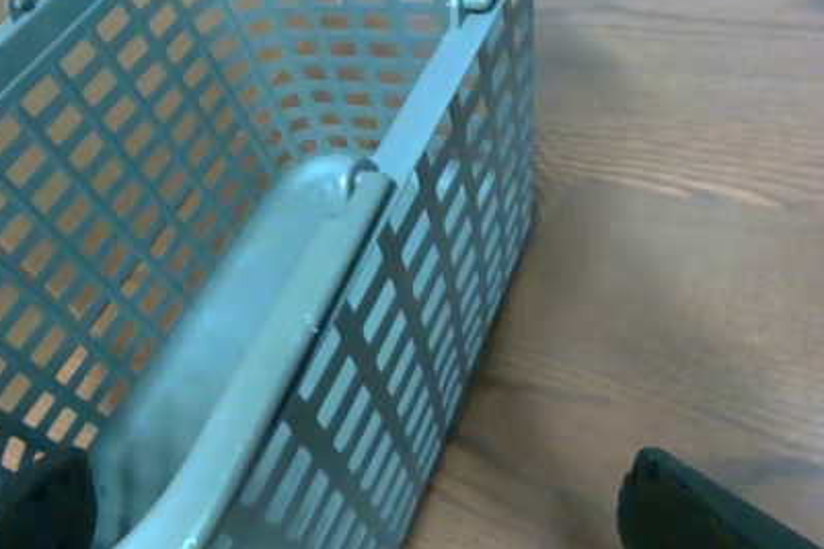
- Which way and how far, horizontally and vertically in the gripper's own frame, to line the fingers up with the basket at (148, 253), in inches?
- It's 5.8 in to the left and 5.7 in down.
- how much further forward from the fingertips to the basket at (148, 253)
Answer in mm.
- Close to 360 mm.
